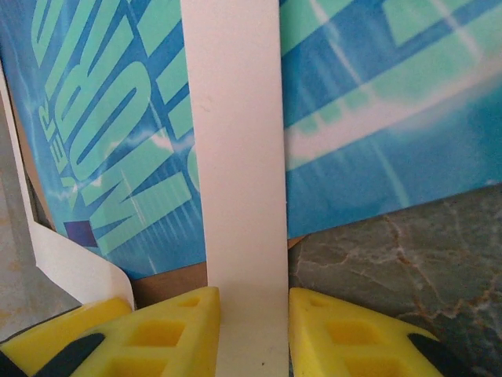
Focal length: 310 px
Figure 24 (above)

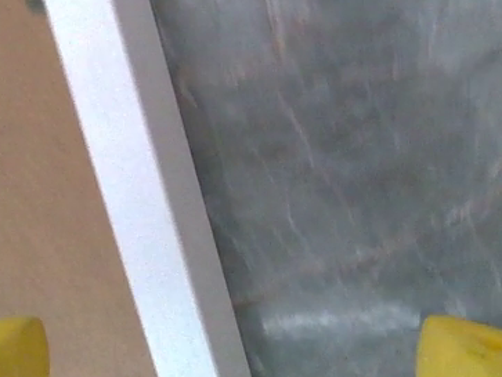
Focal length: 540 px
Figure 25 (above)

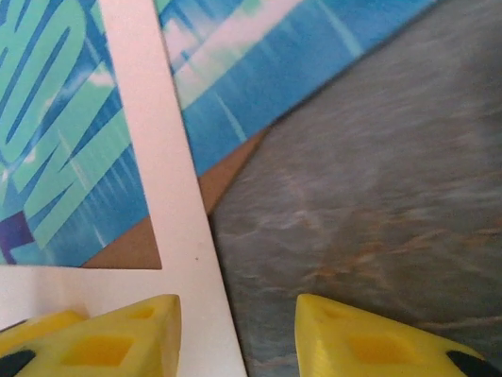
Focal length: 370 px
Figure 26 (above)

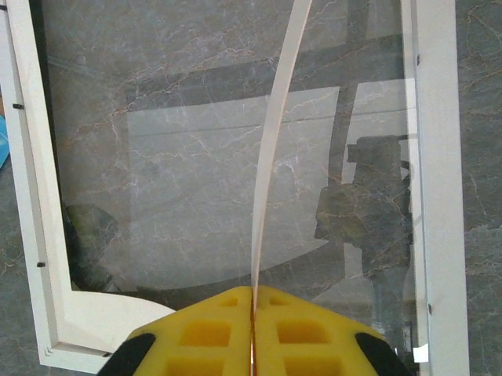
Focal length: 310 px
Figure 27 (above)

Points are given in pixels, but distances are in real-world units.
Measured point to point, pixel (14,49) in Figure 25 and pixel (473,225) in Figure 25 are 14.0 cm apart.
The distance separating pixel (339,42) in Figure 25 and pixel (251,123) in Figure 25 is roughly 3.4 cm.
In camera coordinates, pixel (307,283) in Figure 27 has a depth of 22.1 cm.
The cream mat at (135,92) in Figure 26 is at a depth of 11.3 cm.
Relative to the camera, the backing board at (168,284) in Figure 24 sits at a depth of 13.9 cm.
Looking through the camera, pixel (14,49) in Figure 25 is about 15.2 cm away.
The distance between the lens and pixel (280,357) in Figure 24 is 9.7 cm.
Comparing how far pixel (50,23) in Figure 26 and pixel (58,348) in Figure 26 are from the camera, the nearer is pixel (58,348) in Figure 26.
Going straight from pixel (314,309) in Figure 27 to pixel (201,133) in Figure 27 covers 18.5 cm.
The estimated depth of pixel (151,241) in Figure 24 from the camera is 14.0 cm.
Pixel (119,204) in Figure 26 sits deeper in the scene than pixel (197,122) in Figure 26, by 3.0 cm.
